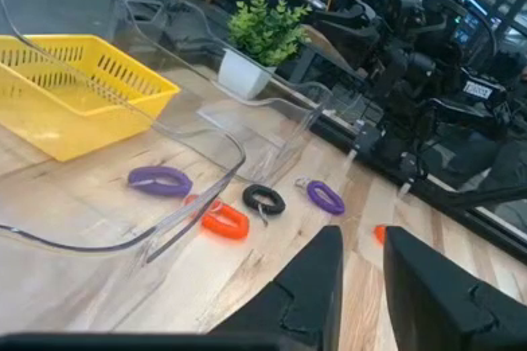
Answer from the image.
Suppose the picture is mirrored left-to-right. Is the orange spring keychain @ (234, 230) then to the left or right of the purple keychain @ (144, 176)?
Left

Scanning the photo bottom row first and moving up, which gets encountered earlier, the purple keychain @ (144, 176) or the orange spring keychain @ (234, 230)?
The orange spring keychain

If a divider were set up midway between the orange spring keychain @ (234, 230) and the purple keychain @ (144, 176), which compartment would the orange spring keychain @ (234, 230) end up in, from the camera's view: right or left?
Right

With a gradient filter shading the lower part of the frame, which of the orange spring keychain @ (234, 230) or the purple keychain @ (144, 176) receives heavier shading?
The orange spring keychain

If someone wants the gripper to back off from the black spring keychain @ (266, 209), which way, right or left, should they move it in the camera's view?
Right

